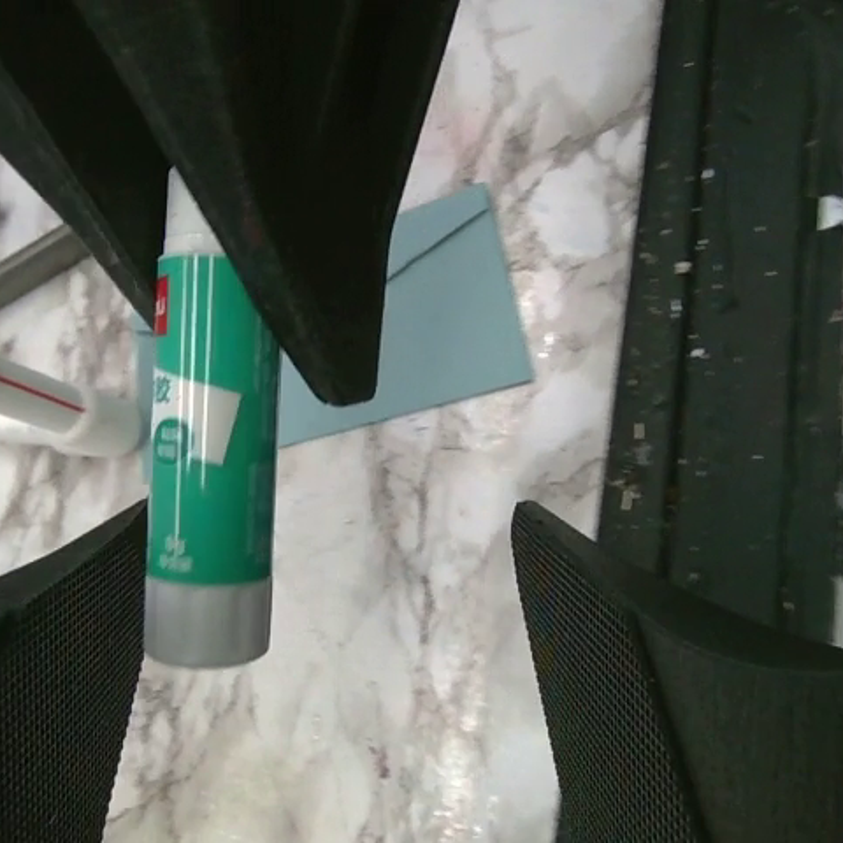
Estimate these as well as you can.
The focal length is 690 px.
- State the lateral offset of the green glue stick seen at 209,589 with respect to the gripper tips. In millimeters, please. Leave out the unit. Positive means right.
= -16
